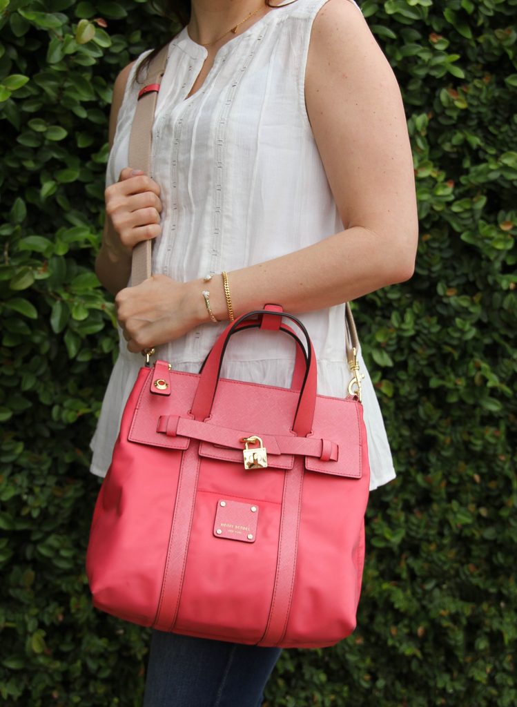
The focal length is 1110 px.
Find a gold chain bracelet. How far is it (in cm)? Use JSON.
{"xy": [228, 296], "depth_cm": 120.0}
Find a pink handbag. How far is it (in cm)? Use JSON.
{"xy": [230, 489], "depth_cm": 115.6}
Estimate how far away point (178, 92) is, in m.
1.344
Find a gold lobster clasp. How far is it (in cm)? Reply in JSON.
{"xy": [355, 377], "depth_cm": 127.3}
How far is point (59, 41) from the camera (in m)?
1.624
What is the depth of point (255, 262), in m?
1.238
